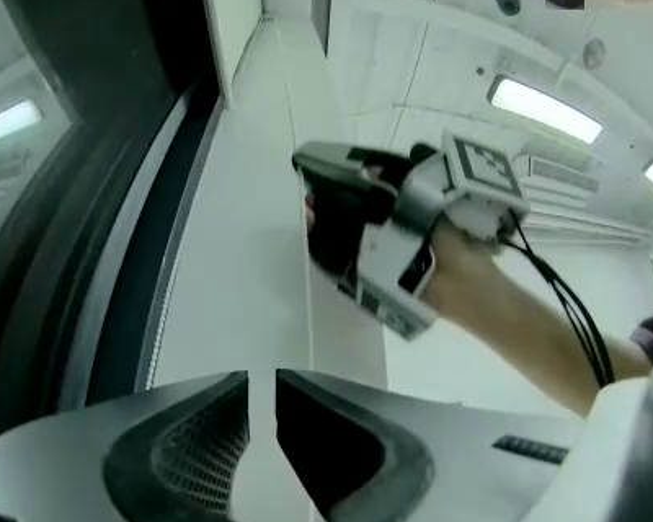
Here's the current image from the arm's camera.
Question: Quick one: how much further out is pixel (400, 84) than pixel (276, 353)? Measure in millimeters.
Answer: 1257 millimetres

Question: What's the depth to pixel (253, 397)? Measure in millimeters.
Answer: 211 millimetres

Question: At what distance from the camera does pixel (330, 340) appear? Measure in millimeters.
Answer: 244 millimetres

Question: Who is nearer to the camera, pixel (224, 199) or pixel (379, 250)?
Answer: Pixel (379, 250)

